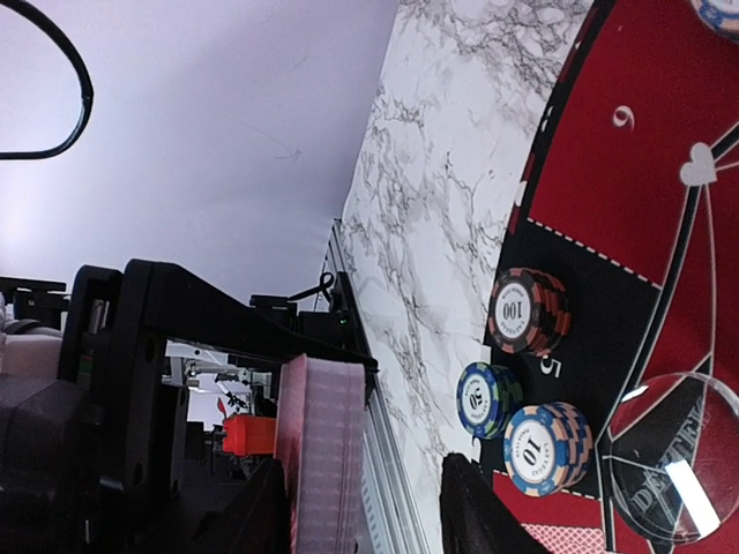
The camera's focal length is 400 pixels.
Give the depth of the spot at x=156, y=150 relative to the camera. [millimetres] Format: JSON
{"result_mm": 526}
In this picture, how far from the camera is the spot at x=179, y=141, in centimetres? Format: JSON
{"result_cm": 52.5}
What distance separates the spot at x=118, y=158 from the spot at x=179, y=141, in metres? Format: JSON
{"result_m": 0.108}
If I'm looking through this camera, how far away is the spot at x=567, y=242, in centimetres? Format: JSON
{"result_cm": 16.6}
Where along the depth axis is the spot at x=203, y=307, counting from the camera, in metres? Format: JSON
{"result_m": 0.111}
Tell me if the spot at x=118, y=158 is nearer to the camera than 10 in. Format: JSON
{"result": false}
